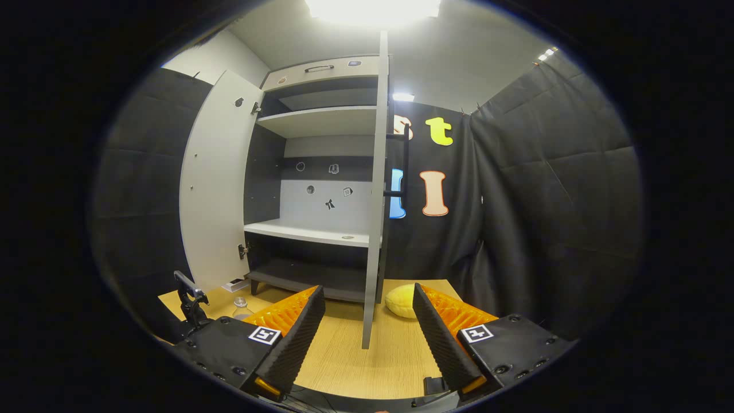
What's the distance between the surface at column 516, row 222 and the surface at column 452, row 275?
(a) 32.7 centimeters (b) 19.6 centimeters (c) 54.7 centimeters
c
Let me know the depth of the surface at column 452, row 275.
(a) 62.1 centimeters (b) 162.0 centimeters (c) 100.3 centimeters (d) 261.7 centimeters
c
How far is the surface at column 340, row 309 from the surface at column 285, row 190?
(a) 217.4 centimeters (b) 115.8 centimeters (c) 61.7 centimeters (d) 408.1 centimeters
c
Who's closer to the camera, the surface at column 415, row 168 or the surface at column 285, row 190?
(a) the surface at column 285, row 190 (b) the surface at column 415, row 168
a
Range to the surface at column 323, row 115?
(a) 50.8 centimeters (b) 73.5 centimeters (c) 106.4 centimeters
a
